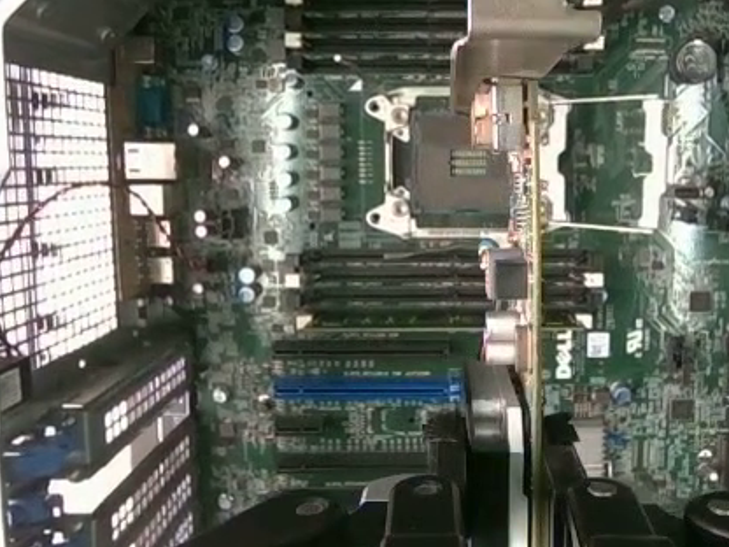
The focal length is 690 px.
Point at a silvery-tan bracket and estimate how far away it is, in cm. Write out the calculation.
Position in the image: (524, 23)
Endpoints: (468, 30), (600, 30)
Apparent span = 600 − 468 = 132 px
Physical span ≈ 2.4 cm
Depth = focal length × physical span ÷ apparent span = 690 × 2.4 ÷ 132 = 12.5 cm
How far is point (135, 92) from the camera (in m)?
0.33
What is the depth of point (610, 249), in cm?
35.6
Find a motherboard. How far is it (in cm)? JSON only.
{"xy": [346, 216], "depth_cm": 35.1}
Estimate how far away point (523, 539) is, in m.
0.13
